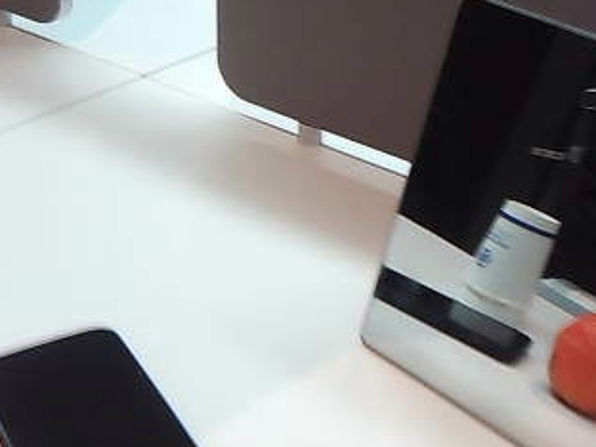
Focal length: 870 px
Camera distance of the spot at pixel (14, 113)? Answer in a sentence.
The distance from the camera to the spot at pixel (14, 113) is 80.3 centimetres.
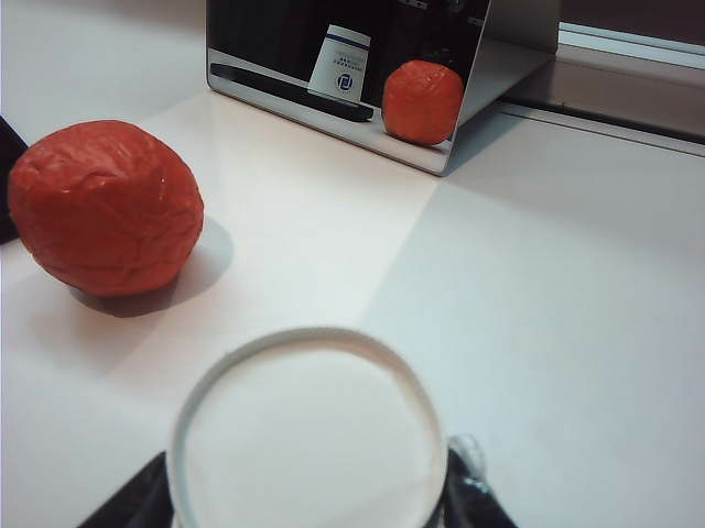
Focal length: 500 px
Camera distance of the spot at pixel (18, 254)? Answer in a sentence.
The distance from the camera to the spot at pixel (18, 254) is 24.8 centimetres.
